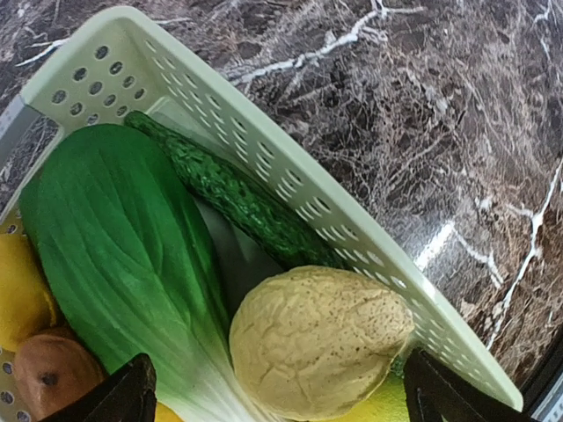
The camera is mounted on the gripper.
- left or right the lemon at [28, 305]: Left
- fingertips to the lemon at [28, 305] along approach axis: 0.02m
